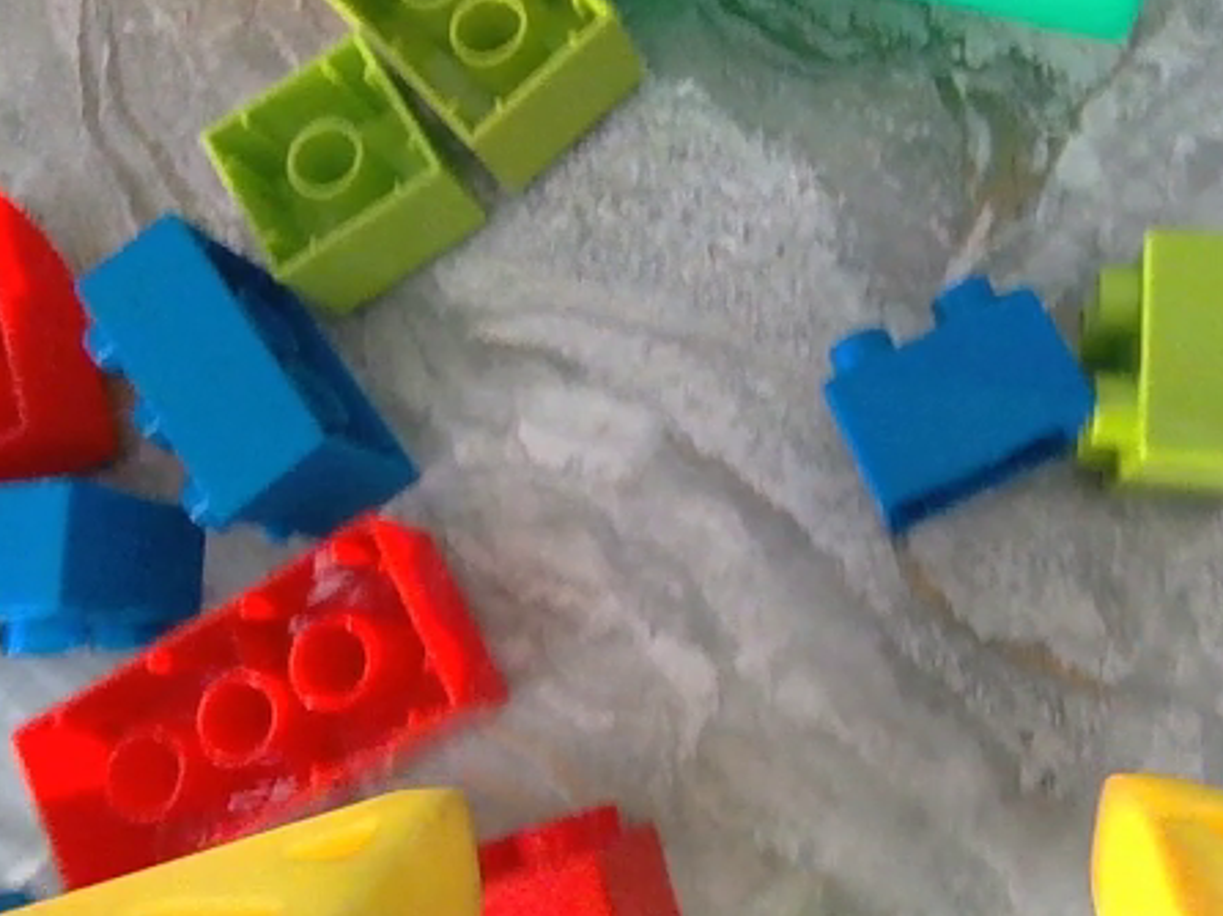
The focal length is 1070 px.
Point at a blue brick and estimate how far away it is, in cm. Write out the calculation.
Location: (958, 401)
Opposite edges: (849, 447), (1065, 341)
Span in the image = sqrt((1065 - 849)^2 + (447 - 341)^2) = 241 px
True span ≈ 3.2 cm
Distance = focal length * true span / span in the image = 1070 * 3.2 / 241 = 14.2 cm
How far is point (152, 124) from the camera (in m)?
0.206
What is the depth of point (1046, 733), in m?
0.160
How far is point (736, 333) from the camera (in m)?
0.181
